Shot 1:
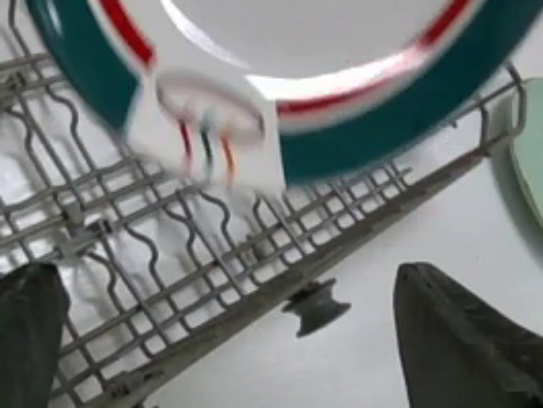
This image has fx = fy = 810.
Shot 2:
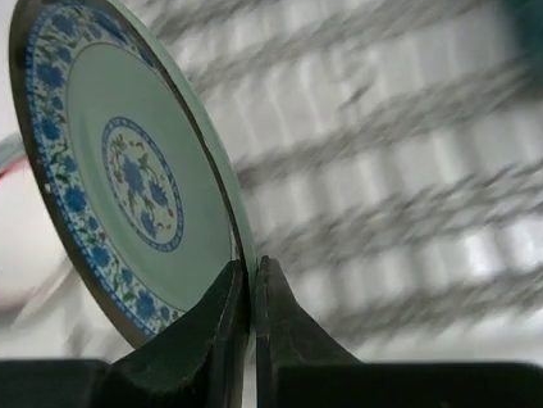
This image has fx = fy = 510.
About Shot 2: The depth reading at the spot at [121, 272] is 22.5 centimeters.
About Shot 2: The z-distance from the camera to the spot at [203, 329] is 9.3 centimeters.
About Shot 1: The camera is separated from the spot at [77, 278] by 38.9 centimeters.
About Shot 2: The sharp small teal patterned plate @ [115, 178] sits 20.9 centimeters from the camera.
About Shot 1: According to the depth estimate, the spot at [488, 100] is 66.5 centimeters from the camera.
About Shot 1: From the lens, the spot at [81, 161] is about 41.7 centimeters away.
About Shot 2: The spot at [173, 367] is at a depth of 7.5 centimeters.
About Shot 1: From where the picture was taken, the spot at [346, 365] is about 48.6 centimeters away.
